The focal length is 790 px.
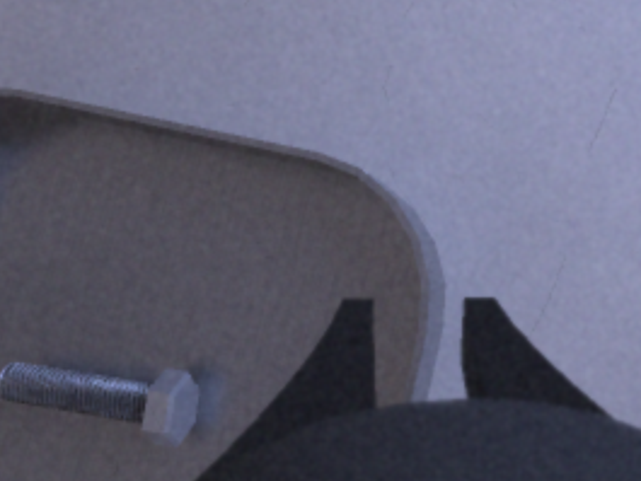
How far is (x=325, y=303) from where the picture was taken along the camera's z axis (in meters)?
0.242

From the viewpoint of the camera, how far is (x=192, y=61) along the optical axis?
0.868ft

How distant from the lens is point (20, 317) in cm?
27.2

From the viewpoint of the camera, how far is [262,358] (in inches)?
9.72

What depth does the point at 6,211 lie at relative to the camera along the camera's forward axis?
0.277 metres

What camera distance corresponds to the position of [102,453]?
0.260m
